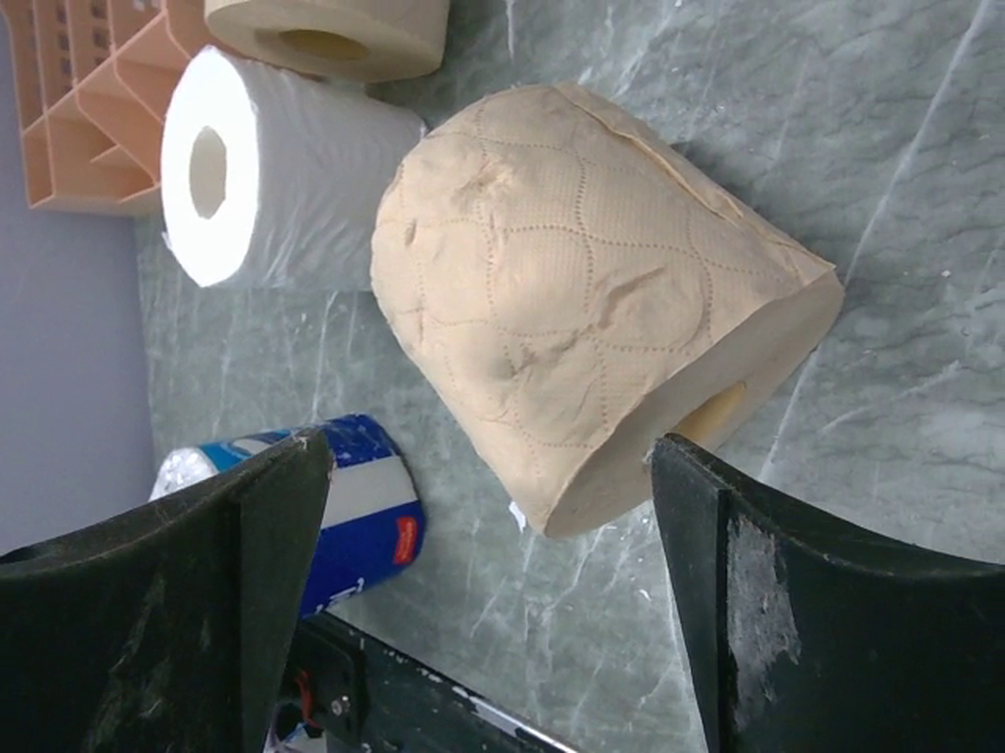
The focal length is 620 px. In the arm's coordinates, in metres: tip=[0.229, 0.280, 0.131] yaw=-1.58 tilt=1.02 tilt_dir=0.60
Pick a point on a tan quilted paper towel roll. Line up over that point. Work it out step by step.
Tan quilted paper towel roll: at (588, 298)
Spot straight below the gripper: (540, 433)
Gap right in the image ≈ 0.013 m
Gap up in the image ≈ 0.034 m
Image right, in the arm's axes = (cos(yaw), sin(yaw)) = (cos(-1.58), sin(-1.58)) = (-0.009, -1.000)
Image up, in the arm's axes = (-sin(yaw), cos(yaw)) = (1.000, -0.009)
Move = gap right · image right + gap up · image up = 0.013 · (-0.009, -1.000) + 0.034 · (1.000, -0.009) = (0.034, -0.013) m
New position = tip + move = (0.229, 0.280) + (0.034, -0.013) = (0.263, 0.267) m
Distance to move = √(0.034² + (-0.013)²) = 0.036 m
Lined up already (within 0.02 m)? 0.036 ≥ 0.02, so no
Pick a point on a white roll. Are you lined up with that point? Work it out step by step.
White roll: at (280, 160)
Spot straight below the gripper: (540, 433)
Gap right in the image ≈ -0.148 m
Gap up in the image ≈ 0.093 m
Image right, in the arm's axes = (cos(yaw), sin(yaw)) = (cos(-1.58), sin(-1.58)) = (-0.009, -1.000)
Image up, in the arm's axes = (-sin(yaw), cos(yaw)) = (1.000, -0.009)
Move = gap right · image right + gap up · image up = -0.148 · (-0.009, -1.000) + 0.093 · (1.000, -0.009) = (0.094, 0.147) m
New position = tip + move = (0.229, 0.280) + (0.094, 0.147) = (0.323, 0.427) m
Distance to move = √(0.094² + 0.147²) = 0.174 m
Lined up (within 0.02 m)? 0.174 ≥ 0.02, so no
